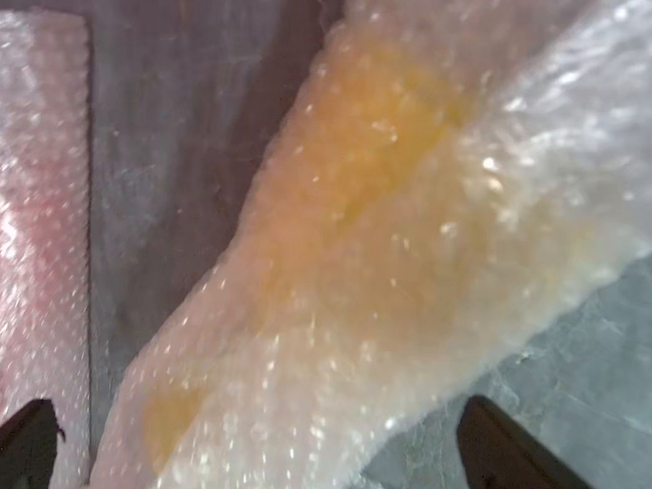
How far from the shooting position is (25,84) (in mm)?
171

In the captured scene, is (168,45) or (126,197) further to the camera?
(126,197)

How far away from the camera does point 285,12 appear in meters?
0.18

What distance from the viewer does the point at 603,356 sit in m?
0.18

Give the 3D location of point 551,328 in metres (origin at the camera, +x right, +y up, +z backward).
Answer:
(0.081, -0.028, -0.179)

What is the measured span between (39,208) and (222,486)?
155 millimetres

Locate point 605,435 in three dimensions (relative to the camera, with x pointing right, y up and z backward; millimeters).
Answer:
(99, -63, -184)

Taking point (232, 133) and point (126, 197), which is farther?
point (126, 197)

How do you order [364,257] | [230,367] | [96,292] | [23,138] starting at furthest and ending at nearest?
1. [96,292]
2. [23,138]
3. [230,367]
4. [364,257]

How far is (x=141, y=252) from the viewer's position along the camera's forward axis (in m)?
0.25

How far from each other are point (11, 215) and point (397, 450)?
0.716 feet

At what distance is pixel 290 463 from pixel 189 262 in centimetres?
12.9

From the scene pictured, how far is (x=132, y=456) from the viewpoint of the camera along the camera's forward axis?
15.7 centimetres

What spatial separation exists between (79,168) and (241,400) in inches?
6.49

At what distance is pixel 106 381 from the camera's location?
0.964 feet

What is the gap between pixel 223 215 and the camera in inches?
8.67

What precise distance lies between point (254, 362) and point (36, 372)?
18.9 centimetres

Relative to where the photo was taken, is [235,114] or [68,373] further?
[68,373]

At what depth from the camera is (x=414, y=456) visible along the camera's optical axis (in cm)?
21.6

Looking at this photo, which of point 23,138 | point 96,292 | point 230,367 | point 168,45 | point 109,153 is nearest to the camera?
point 230,367

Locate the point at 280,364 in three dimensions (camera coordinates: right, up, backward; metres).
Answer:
(-0.014, -0.031, -0.124)

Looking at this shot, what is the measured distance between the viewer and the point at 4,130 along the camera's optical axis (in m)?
0.17

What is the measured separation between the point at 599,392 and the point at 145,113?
0.778 feet
